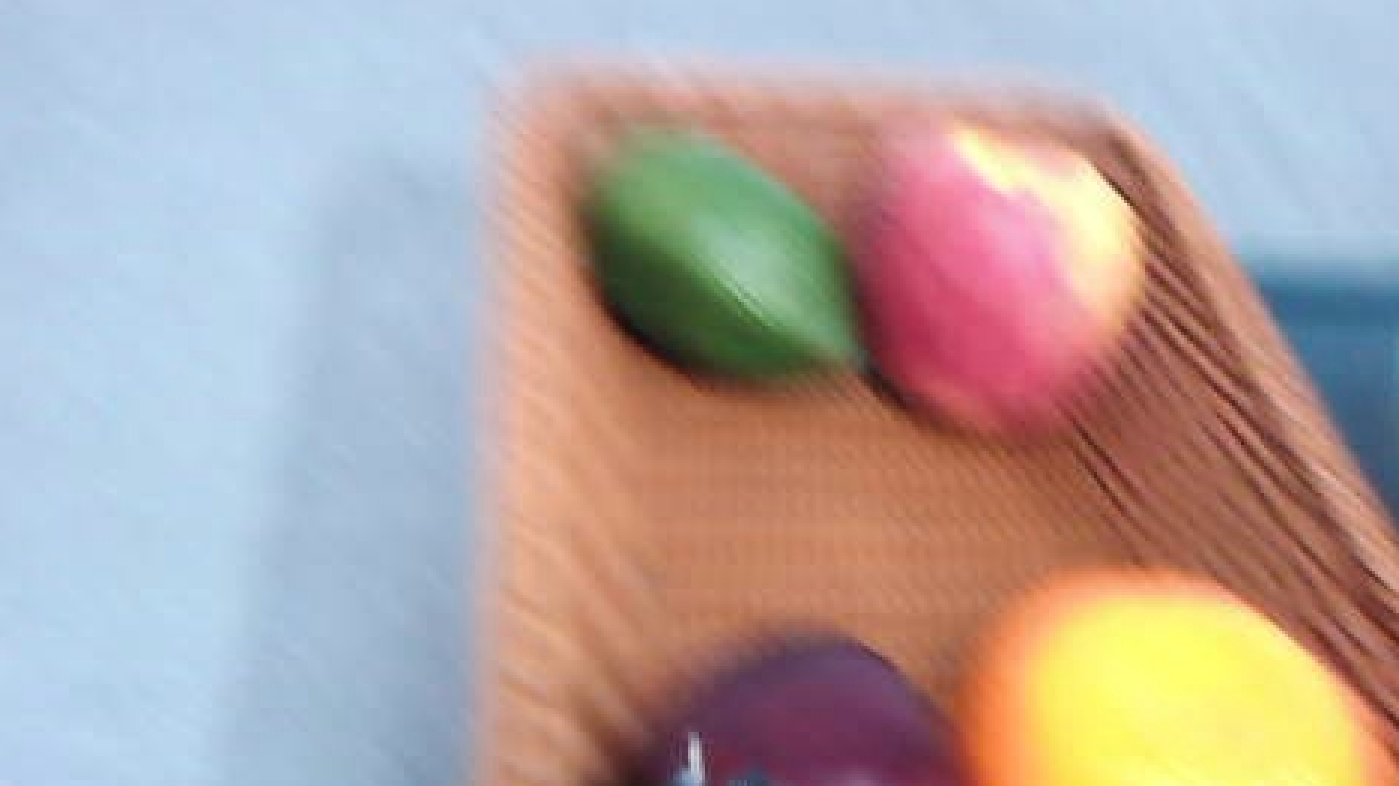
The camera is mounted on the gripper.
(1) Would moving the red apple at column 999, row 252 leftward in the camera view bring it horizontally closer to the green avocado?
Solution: Yes
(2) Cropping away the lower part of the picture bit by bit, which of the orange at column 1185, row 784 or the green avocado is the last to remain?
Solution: The green avocado
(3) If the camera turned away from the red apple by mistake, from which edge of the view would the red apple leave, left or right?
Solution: Right
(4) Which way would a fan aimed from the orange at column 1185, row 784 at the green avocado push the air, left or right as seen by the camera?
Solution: Left
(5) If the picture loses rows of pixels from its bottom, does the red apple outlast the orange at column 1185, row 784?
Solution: Yes
